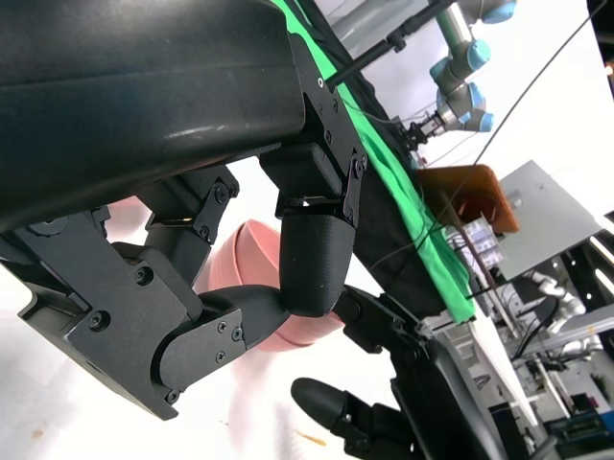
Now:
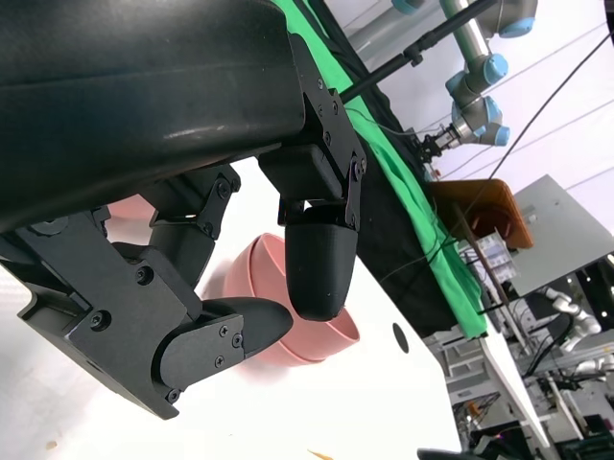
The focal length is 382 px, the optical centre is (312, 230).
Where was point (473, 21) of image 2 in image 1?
[455, 6]
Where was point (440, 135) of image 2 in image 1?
[426, 122]
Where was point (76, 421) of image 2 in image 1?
[61, 410]
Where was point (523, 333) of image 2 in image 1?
[511, 316]
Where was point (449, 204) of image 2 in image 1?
[435, 191]
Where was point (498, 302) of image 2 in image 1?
[486, 286]
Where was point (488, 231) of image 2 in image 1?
[475, 216]
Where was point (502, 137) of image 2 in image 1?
[486, 123]
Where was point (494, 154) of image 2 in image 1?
[479, 140]
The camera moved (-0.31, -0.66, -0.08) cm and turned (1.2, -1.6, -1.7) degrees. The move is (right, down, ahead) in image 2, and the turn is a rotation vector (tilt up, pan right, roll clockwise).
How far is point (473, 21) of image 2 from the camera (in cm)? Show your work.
Match in image 1: (455, 6)
Lens distortion: small
Without the rotation = (455, 6) rotated by (-1.2, 1.6, 1.7) degrees = (472, 19)
Parallax in y = 19 - 21 = -2 px, too small to triangulate
Estimated depth ≈ 110.5 cm
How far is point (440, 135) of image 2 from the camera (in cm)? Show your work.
Match in image 1: (426, 122)
Lens distortion: small
Without the rotation = (426, 122) rotated by (-1.2, 1.6, 1.7) degrees = (440, 133)
Parallax in y = 133 - 135 = -2 px, too small to triangulate
Estimated depth ≈ 131.7 cm
